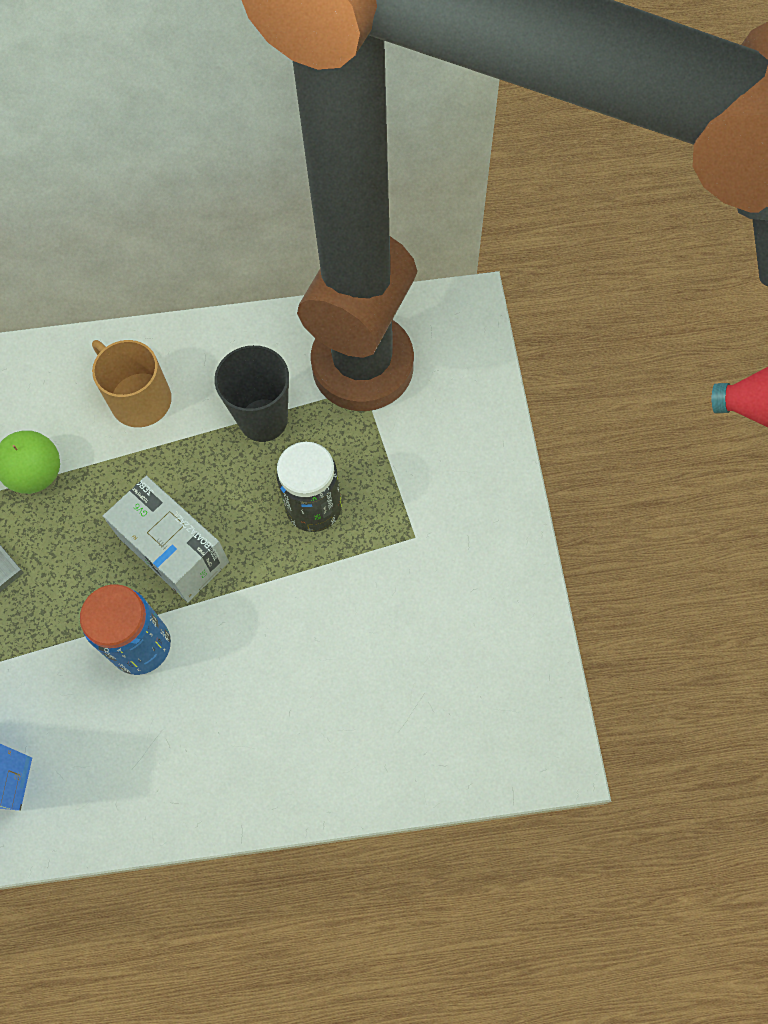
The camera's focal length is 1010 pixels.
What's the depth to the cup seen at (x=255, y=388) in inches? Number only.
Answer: 50.8
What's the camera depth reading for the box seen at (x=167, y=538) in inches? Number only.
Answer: 45.9
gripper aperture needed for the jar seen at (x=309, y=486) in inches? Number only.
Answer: 2.6
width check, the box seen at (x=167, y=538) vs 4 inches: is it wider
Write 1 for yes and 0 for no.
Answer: 0
